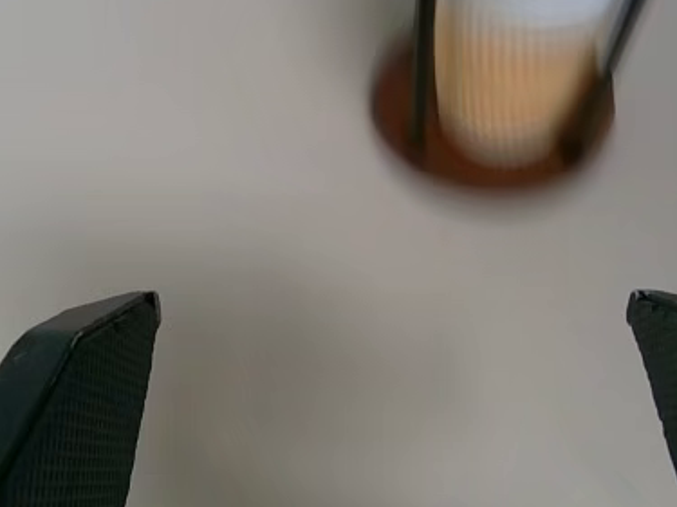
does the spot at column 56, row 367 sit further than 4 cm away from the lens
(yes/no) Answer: yes
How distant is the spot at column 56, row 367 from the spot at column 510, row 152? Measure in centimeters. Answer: ~24 cm
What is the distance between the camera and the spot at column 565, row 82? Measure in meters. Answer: ~0.26 m
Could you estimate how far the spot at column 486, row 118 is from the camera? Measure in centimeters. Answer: ~27 cm
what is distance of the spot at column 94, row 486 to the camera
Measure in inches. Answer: ~3 in
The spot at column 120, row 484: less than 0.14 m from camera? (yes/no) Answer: yes
